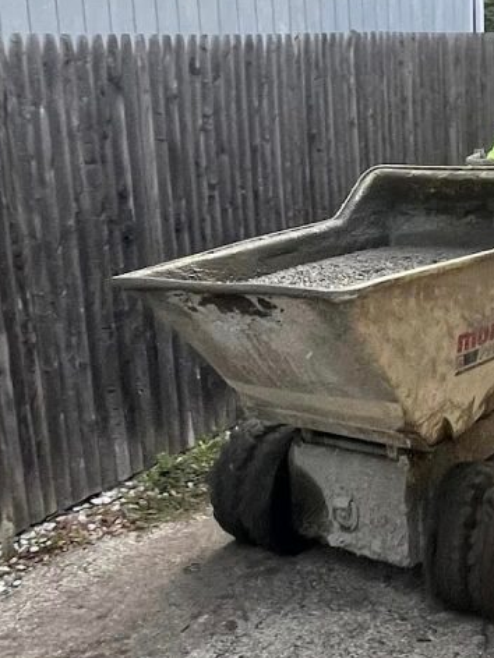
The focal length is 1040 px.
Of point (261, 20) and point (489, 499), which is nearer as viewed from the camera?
point (489, 499)

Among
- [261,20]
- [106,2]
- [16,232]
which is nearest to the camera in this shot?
[16,232]

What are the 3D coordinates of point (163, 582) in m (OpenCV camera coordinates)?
(-0.33, 1.03, 4.25)

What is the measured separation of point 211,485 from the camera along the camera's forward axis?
14.3ft

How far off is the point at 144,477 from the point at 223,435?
2.18ft

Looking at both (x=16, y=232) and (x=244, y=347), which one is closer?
(x=244, y=347)

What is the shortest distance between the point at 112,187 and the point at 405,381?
219 cm

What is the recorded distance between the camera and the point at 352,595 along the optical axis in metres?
4.01

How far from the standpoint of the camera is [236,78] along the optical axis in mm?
5654

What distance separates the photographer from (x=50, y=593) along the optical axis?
426 cm

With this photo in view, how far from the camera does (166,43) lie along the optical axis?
5.19m

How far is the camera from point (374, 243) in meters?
4.82

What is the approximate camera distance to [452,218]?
15.5 feet

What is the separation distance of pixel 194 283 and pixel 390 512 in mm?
1150

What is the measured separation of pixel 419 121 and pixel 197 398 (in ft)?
10.4

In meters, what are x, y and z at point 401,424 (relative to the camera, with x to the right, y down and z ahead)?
(0.52, 0.32, 3.46)

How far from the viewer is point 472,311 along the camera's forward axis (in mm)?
3535

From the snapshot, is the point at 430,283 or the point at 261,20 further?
the point at 261,20

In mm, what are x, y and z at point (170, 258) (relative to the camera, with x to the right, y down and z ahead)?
(-395, -369, 5402)

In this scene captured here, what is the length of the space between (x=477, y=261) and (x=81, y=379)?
7.17 ft

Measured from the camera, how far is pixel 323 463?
4008 millimetres

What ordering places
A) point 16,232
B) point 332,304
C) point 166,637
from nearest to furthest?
point 332,304 < point 166,637 < point 16,232

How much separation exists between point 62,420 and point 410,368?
2.07 meters
